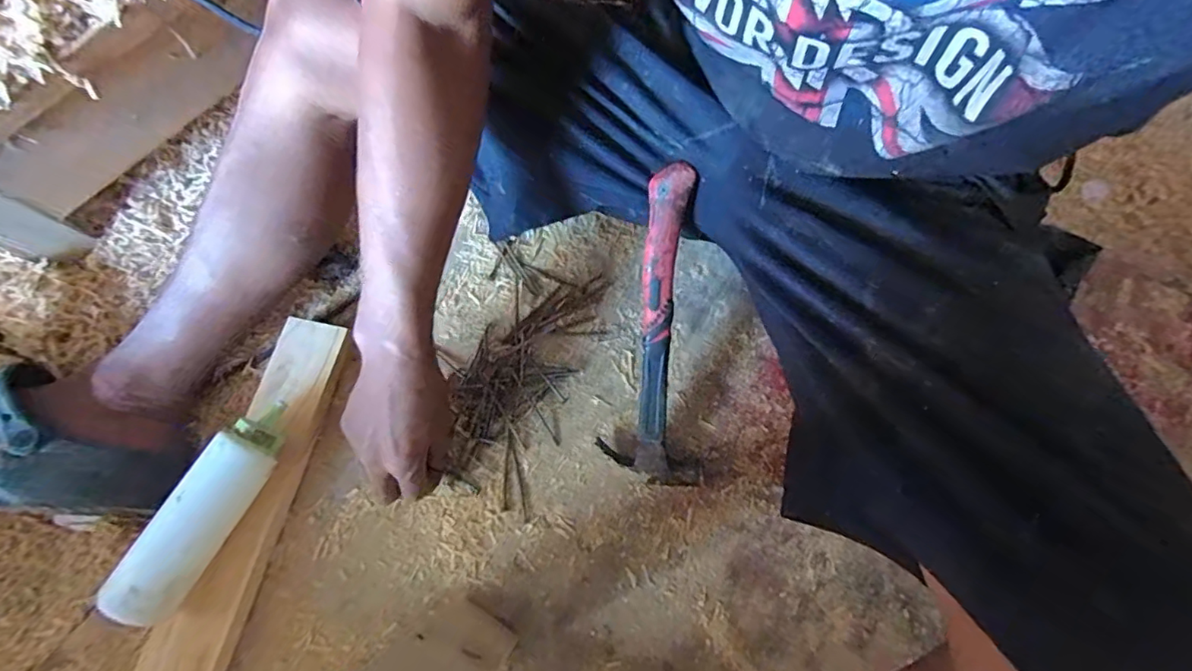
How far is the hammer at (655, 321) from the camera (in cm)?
47.7
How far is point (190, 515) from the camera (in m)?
0.416
